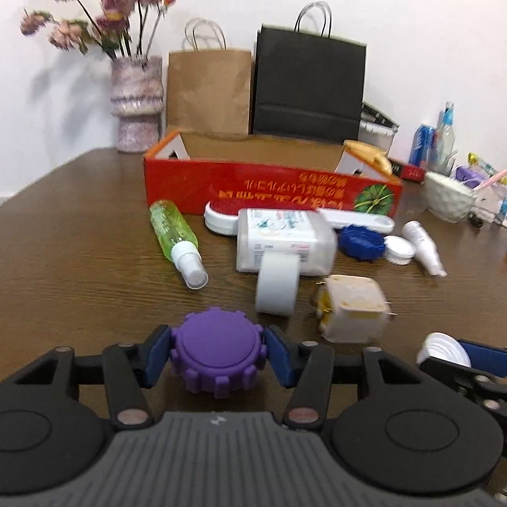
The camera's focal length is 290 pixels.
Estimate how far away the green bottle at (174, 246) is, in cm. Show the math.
Actual size ≈ 3.2 cm
Endpoints: (164, 253), (194, 235)
Size in pixels = √((194 − 164)² + (253 − 235)²) = 35 px
Depth = focal length × actual size / size in pixels = 290 × 3.2 / 35 = 26.5 cm
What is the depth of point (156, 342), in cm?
11.8
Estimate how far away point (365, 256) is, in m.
0.274
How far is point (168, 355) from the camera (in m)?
0.132
